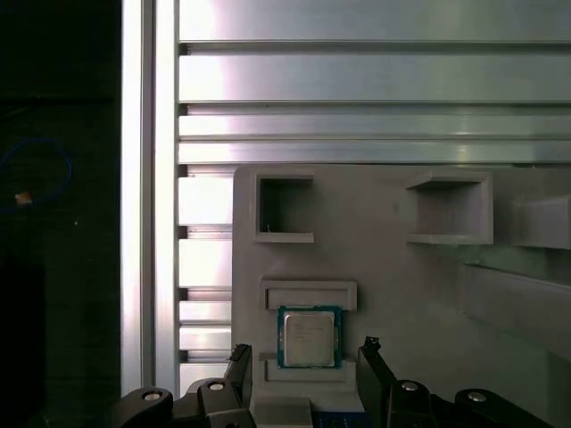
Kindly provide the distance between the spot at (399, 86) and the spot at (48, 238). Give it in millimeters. Approx. 1182 mm
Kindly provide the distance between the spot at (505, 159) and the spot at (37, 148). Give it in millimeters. Approx. 1267 mm
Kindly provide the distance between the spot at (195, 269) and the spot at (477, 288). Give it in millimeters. Approx. 171 mm
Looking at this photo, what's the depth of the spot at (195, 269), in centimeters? Approx. 22.8 cm
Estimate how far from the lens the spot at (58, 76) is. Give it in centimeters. Approx. 109.3 cm
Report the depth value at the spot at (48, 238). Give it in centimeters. Approx. 108.3 cm
